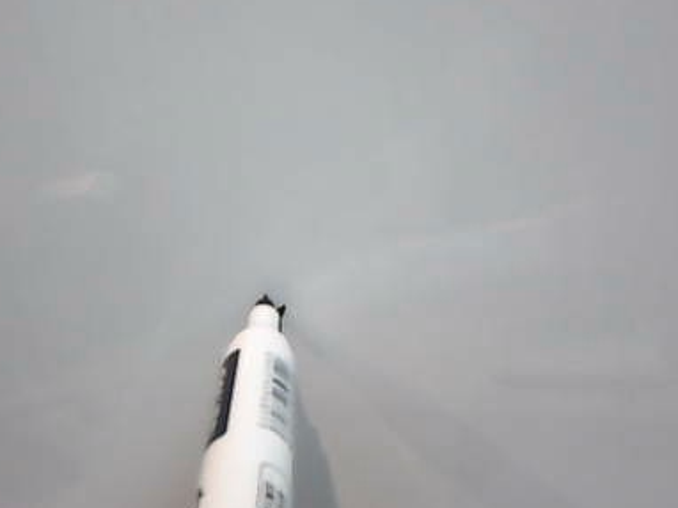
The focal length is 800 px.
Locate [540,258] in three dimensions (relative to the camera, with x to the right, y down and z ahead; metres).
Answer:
(0.041, 0.001, 0.166)

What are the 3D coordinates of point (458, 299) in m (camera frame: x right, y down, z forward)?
(0.024, 0.009, 0.166)

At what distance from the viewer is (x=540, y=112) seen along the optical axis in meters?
0.169

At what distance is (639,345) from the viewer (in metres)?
0.165

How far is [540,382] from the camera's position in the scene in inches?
6.48

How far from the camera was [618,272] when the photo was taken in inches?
6.52

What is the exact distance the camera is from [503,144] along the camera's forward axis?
169 mm

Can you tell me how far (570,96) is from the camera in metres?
0.169

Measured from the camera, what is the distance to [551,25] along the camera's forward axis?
16.9 cm

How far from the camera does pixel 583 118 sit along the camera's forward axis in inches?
6.62

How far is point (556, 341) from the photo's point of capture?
0.542 ft

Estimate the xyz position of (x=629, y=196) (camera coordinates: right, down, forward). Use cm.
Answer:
(5.8, -1.2, 16.7)
